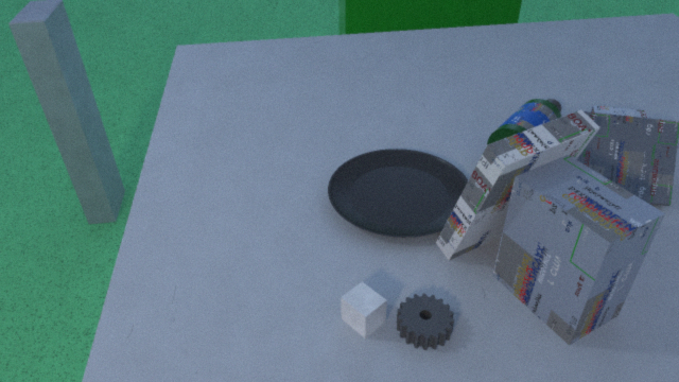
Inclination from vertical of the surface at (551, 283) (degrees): 0
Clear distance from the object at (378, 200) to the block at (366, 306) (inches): 4
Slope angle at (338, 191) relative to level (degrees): 21
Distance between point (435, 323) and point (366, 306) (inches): 3
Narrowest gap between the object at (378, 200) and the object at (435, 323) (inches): 4
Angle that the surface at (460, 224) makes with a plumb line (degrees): 0
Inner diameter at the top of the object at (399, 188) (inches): 7
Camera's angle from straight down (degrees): 52
